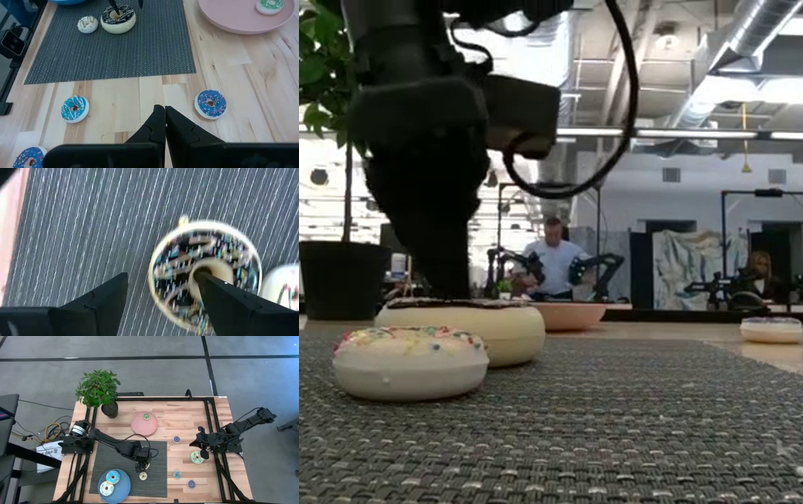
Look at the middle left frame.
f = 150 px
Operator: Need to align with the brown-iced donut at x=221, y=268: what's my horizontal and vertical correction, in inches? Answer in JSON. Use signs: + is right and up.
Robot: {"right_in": 1.5, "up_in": 0.4}
